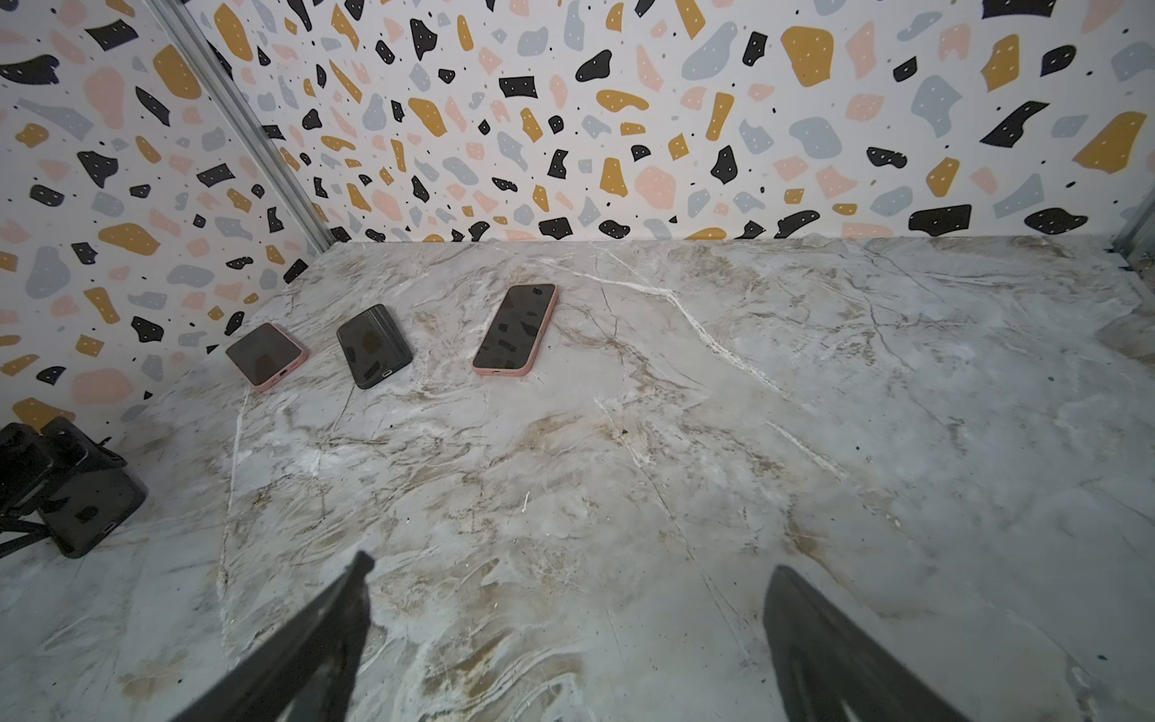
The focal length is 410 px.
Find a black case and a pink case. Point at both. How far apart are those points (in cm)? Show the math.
Black case: pixel (375, 353), depth ≈ 53.2 cm
Pink case: pixel (515, 328), depth ≈ 50.2 cm
Difference across the image ≈ 19.1 cm
Depth difference = 53.2 - 50.2 = 3.0 cm
Distance = √(difference across the image² + depth difference²) = √(19.1² + 3.0²) = 19.3 cm
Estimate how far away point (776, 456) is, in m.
0.33
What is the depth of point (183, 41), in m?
0.63
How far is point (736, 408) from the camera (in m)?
0.37
